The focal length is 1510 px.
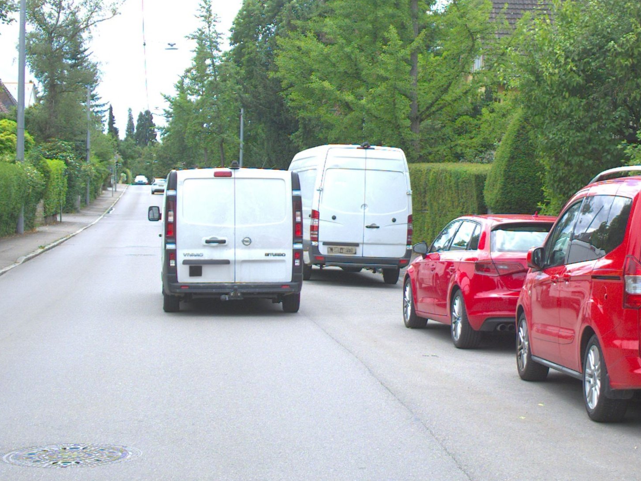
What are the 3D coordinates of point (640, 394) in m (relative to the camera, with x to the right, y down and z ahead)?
(2.13, 1.02, 10.06)

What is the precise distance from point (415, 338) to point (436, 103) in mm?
30451

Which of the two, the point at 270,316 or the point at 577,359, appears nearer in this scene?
the point at 577,359

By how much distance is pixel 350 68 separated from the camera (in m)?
45.5

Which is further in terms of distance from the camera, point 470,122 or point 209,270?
point 470,122

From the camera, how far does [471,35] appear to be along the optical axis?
45.5m

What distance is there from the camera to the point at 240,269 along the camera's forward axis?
1902cm

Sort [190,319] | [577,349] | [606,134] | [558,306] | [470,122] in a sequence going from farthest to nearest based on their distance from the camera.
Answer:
1. [470,122]
2. [606,134]
3. [190,319]
4. [558,306]
5. [577,349]

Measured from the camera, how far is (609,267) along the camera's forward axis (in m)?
10.3

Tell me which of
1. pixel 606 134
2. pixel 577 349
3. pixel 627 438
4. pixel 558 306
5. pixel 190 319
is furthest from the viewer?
pixel 606 134

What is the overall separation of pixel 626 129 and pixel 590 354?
14447mm

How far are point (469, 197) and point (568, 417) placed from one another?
24115 millimetres

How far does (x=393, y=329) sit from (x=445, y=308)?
1.22 m

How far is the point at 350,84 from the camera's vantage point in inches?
1796

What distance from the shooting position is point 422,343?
53.2ft

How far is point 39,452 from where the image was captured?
889 cm

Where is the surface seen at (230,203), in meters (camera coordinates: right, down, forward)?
(-1.15, -0.46, 19.26)

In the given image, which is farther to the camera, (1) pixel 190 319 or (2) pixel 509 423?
(1) pixel 190 319

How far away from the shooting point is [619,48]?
80.8 feet

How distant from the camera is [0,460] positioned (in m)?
8.56

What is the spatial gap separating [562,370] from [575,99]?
13.5m

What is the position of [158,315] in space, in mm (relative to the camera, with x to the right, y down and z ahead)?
(-2066, 954, 19333)

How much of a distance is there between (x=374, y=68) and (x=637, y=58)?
21782 mm
